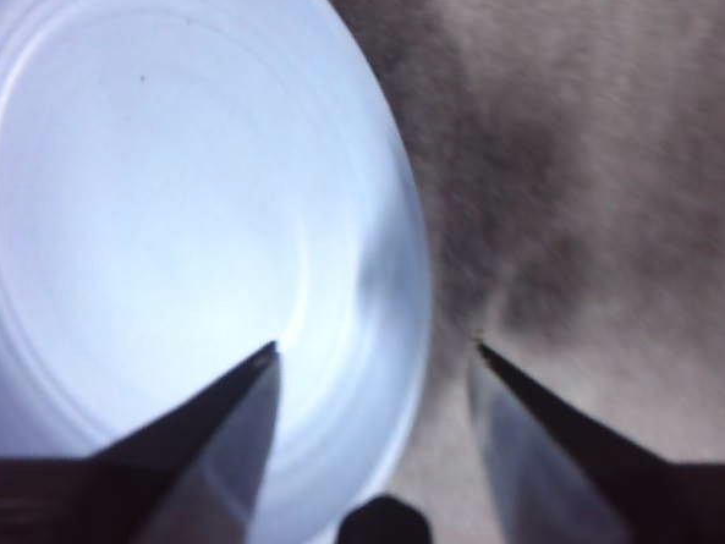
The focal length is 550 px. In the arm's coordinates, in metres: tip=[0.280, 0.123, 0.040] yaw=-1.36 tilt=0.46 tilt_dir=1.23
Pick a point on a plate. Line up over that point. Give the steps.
Plate: pixel (158, 225)
Going straight down, the gripper lands at: (423, 342)
Offset right in the image ~ -0.087 m
Offset up in the image ~ 0.028 m
Image right, in the arm's axes = (cos(yaw), sin(yaw)) = (cos(-1.36), sin(-1.36)) = (0.209, -0.978)
Image up, in the arm's axes = (-sin(yaw), cos(yaw)) = (0.978, 0.209)
Move = offset right * image right + offset up * image up = -0.087 * (0.209, -0.978) + 0.028 * (0.978, 0.209) = (0.009, 0.091) m
Goal = tip + move = (0.280, 0.123) + (0.009, 0.091) = (0.289, 0.214) m
Length of the move = sqrt(0.009**2 + 0.091**2) = 0.091 m
Lined up already (within 0.02 m)? 0.091 >= 0.02, so no
